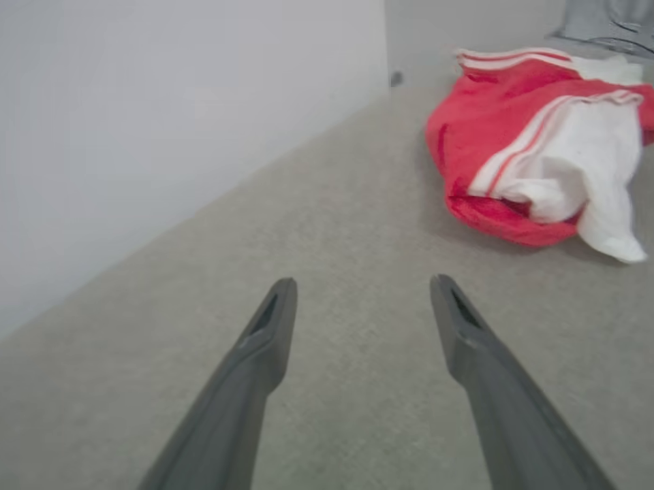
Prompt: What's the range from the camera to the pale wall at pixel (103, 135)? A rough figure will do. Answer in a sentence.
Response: In camera coordinates, the pale wall at pixel (103, 135) has a depth of 39 centimeters.

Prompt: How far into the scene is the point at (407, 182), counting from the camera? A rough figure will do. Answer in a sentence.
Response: The distance from the camera to the point at (407, 182) is 29 centimeters.

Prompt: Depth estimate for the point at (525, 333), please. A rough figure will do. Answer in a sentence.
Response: The z-distance from the camera to the point at (525, 333) is 19 centimeters.

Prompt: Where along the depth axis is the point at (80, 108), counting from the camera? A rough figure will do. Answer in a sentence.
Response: From the viewpoint of this photo, the point at (80, 108) is 37 centimeters away.

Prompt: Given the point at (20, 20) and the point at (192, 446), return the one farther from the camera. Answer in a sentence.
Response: Depth comparison of the point at (20, 20) and the point at (192, 446): the farther is the point at (20, 20).

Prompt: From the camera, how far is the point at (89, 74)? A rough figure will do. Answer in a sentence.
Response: From the lens, the point at (89, 74) is about 35 centimeters away.

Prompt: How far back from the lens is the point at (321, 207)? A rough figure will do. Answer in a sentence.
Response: The camera is separated from the point at (321, 207) by 30 centimeters.

